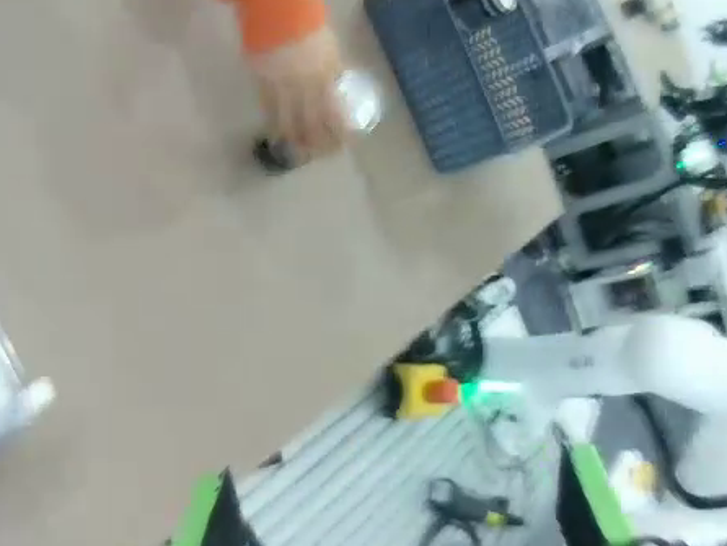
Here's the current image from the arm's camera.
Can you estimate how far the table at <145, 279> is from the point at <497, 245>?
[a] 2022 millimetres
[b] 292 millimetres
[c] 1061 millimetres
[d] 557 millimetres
d
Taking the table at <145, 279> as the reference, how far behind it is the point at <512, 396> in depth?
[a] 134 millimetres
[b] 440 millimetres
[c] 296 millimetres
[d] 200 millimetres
b
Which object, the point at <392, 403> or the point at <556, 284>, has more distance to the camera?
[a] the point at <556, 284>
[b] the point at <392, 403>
a
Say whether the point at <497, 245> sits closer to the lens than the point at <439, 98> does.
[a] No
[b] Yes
a
